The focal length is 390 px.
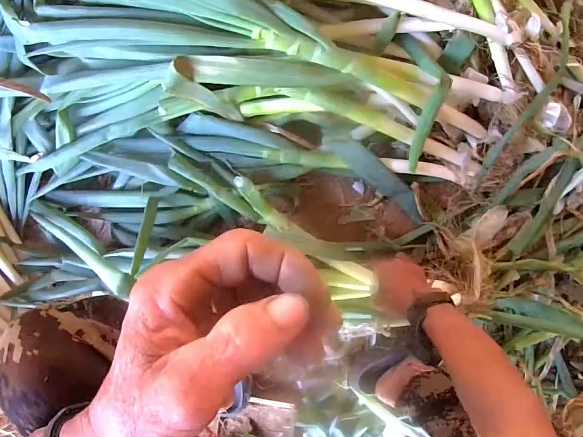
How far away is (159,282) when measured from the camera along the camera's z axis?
0.15 metres

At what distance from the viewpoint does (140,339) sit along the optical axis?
147 millimetres

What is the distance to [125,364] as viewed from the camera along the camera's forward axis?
146mm

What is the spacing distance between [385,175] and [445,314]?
0.860 ft

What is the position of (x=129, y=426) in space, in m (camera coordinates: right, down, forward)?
(-0.070, 0.085, 0.136)

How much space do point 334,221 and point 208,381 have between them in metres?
0.53

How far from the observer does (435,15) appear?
1.474 ft

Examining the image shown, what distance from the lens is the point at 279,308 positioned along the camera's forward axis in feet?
0.49

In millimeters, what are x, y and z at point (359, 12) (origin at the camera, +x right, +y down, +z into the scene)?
(98, -320, 533)

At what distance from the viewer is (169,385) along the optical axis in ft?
0.44

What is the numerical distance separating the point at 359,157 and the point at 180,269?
48.1 cm

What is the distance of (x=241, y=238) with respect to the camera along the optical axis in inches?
6.40

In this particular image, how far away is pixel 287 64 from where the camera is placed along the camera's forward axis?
1.503 ft

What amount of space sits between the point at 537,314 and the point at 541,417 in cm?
40.3

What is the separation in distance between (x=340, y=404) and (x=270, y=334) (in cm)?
67.0

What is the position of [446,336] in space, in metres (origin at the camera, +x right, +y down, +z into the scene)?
(0.185, 0.142, 0.425)

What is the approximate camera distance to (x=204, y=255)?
160mm

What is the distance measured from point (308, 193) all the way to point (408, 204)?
175mm
